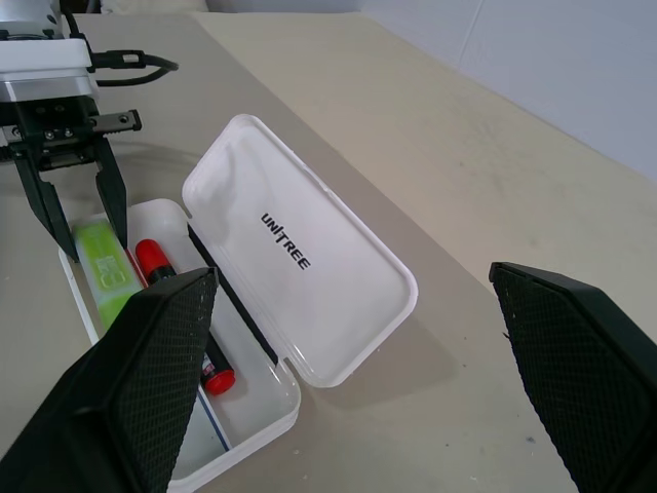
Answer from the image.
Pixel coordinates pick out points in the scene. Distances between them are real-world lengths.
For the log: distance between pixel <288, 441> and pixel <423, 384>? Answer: It comes to 9 centimetres.
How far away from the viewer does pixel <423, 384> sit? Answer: Around 26 centimetres.
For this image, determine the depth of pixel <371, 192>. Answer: Maybe 41 centimetres.
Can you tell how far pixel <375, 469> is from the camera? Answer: Roughly 22 centimetres from the viewpoint.
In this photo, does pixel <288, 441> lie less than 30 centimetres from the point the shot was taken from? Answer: Yep
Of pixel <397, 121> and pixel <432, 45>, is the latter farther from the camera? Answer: Yep
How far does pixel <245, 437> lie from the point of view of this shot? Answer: 22 centimetres from the camera.
